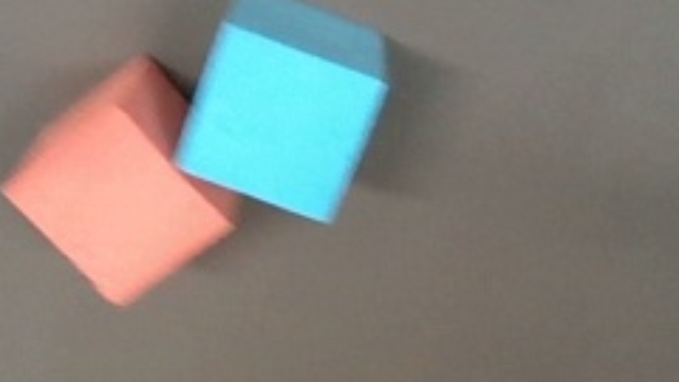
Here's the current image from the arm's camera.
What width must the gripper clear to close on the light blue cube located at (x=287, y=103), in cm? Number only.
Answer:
6.2
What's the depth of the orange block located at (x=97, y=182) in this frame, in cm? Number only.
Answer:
40.7
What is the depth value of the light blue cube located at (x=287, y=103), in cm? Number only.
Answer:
38.9
